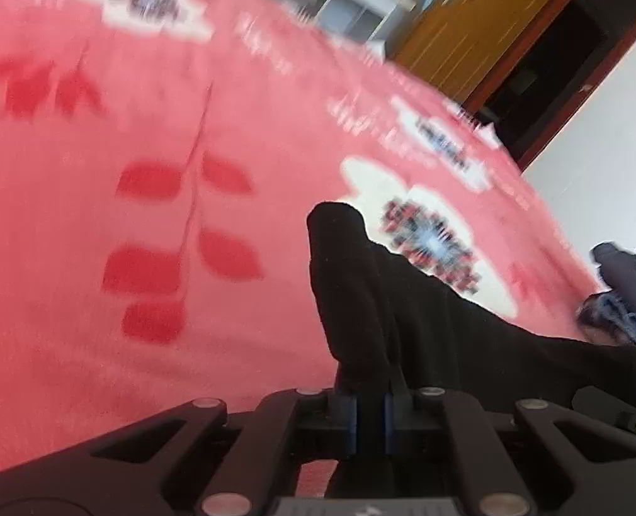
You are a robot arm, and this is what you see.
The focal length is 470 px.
* **viewer distance to the red floral blanket at pixel (48,237):** 20.8 centimetres.
* **more distant: the surface at (265,252) or the black garment at pixel (424,326):** The surface at (265,252).
* **depth at the surface at (306,440):** 9.5 centimetres.
